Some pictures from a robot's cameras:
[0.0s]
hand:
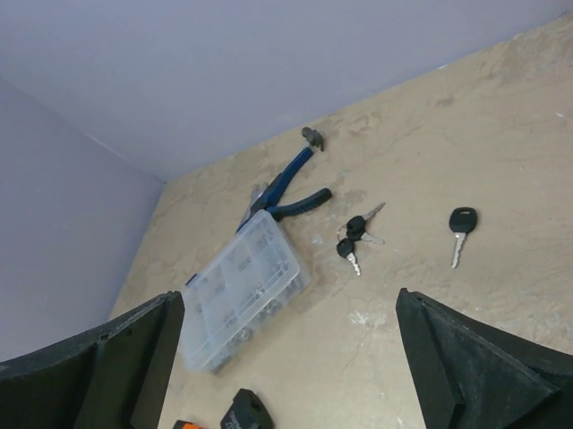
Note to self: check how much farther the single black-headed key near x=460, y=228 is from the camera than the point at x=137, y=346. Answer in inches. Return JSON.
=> {"answer_in": 10.9}
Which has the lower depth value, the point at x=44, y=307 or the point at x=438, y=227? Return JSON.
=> {"answer": "point at x=438, y=227"}
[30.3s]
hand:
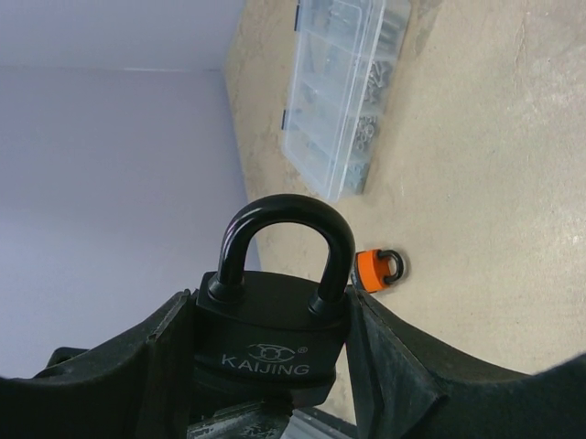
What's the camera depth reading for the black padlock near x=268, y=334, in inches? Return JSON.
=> {"answer_in": 5.1}
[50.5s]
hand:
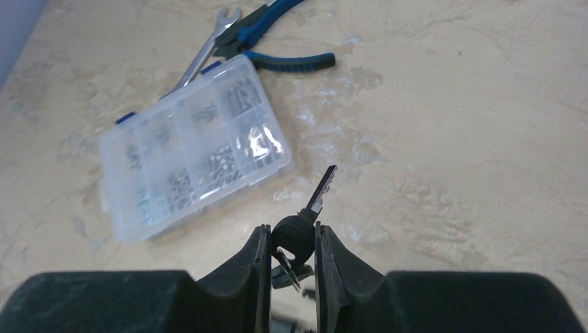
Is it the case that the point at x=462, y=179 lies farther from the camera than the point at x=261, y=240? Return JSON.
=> {"answer": true}
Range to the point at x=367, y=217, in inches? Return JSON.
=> {"answer_in": 11.2}
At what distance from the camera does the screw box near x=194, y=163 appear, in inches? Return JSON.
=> {"answer_in": 12.0}
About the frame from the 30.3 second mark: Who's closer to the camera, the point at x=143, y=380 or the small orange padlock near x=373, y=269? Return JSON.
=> {"answer": "point at x=143, y=380"}
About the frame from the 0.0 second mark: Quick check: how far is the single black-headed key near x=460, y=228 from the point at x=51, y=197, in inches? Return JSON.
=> {"answer_in": 30.8}
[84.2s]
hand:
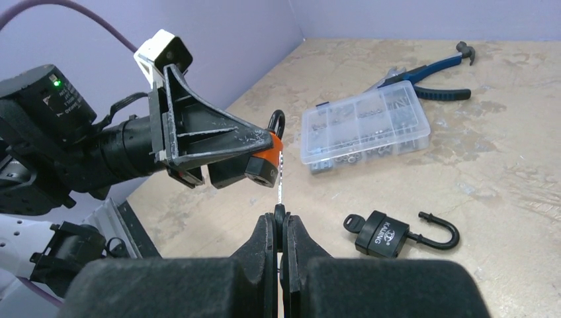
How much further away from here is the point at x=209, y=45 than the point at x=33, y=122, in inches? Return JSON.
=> {"answer_in": 20.2}
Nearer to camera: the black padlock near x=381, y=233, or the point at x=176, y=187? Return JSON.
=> {"answer": "black padlock near x=381, y=233"}
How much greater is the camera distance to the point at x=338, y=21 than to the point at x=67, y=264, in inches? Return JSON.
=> {"answer_in": 15.6}
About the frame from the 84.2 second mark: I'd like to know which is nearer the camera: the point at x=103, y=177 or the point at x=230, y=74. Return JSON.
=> {"answer": "point at x=103, y=177"}
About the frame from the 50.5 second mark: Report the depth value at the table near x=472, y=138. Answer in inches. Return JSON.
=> {"answer_in": 10.9}
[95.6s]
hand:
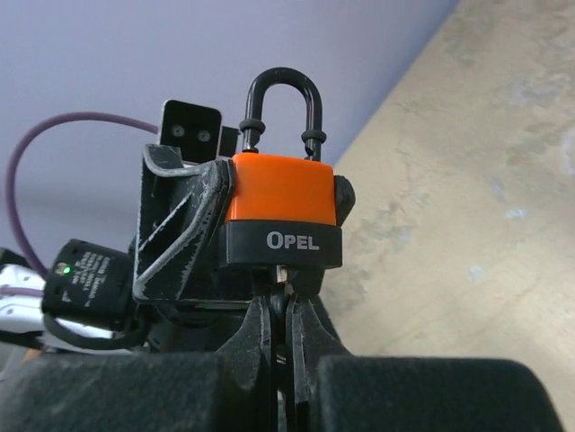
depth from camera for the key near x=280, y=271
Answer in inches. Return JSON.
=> {"answer_in": 5.5}
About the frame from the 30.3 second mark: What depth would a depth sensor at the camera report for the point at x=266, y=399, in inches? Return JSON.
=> {"answer_in": 5.7}
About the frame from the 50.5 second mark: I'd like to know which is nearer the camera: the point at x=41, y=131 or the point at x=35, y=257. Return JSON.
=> {"answer": "point at x=35, y=257"}
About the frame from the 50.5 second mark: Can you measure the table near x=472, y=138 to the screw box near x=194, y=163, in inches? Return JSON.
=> {"answer_in": 10.6}
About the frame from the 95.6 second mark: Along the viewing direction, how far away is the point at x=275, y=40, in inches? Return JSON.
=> {"answer_in": 22.8}
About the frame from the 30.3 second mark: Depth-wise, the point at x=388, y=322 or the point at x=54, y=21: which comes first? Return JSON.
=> {"answer": "point at x=388, y=322"}
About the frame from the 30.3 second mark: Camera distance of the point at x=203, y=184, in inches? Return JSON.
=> {"answer_in": 32.4}
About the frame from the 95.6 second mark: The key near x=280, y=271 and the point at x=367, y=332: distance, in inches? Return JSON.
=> {"answer_in": 14.3}
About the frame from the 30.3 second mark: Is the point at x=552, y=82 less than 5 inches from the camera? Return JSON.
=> {"answer": false}
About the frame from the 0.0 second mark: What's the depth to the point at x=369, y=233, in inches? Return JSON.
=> {"answer_in": 18.0}
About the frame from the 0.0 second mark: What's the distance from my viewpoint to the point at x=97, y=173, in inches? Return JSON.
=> {"answer_in": 34.8}
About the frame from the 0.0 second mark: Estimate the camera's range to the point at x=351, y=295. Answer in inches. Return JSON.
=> {"answer_in": 17.0}
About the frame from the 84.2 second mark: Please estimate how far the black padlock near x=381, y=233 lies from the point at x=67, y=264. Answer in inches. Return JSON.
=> {"answer_in": 16.4}
